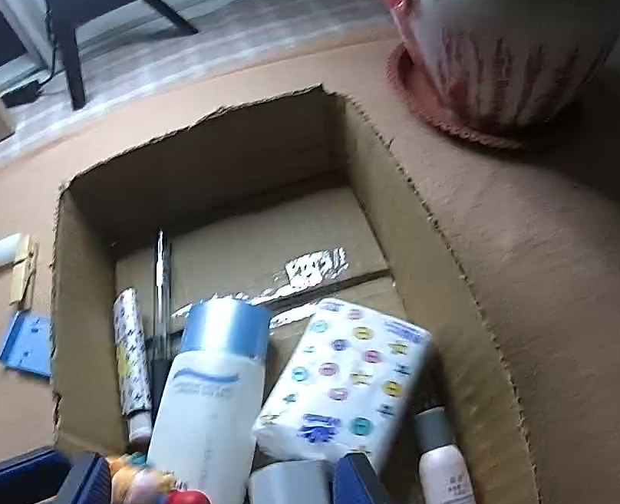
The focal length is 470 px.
Checking the pen at 160,284 against the tissue pack at 348,383, the one with less depth is the tissue pack.
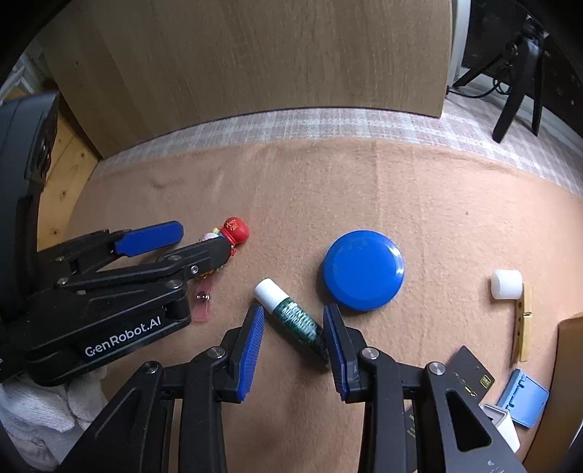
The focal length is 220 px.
Checking the red-hatted toy at 237,231 against the blue round lid at 364,271, the one with less depth is the blue round lid.
